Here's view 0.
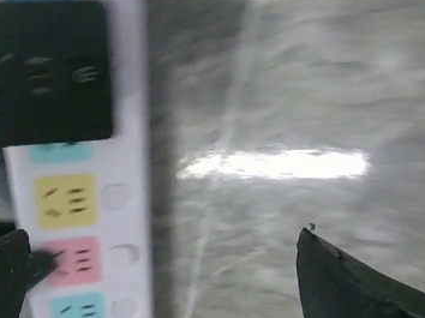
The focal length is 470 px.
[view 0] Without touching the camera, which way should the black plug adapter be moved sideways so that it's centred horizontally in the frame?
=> Right
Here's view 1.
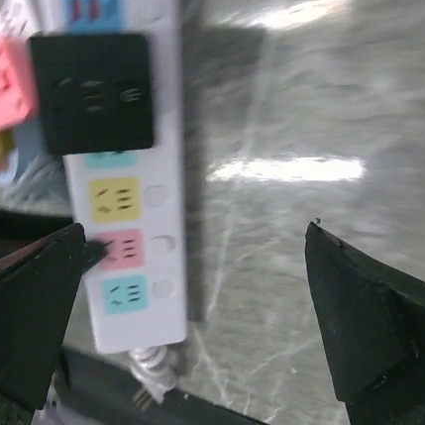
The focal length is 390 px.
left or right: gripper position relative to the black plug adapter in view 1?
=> Right
